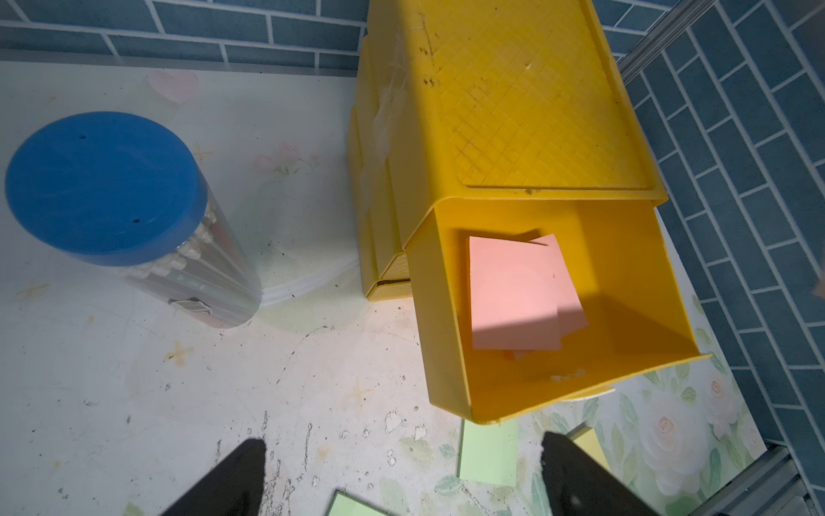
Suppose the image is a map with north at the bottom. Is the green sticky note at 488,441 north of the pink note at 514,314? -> Yes
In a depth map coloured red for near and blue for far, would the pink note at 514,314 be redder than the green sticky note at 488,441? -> Yes
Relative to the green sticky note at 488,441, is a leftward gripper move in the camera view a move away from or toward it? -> Away from
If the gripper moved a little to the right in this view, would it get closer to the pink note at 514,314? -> Yes
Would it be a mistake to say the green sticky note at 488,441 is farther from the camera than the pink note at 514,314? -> No
